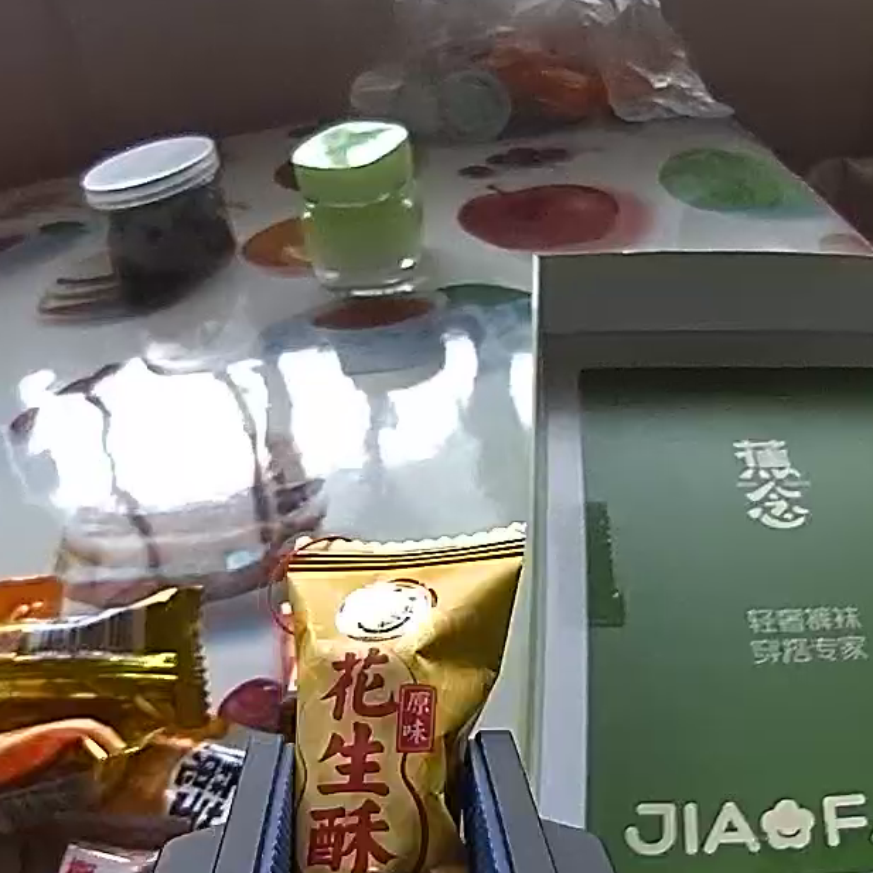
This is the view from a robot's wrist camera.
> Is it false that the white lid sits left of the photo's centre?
no
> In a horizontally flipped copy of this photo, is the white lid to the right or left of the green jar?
right
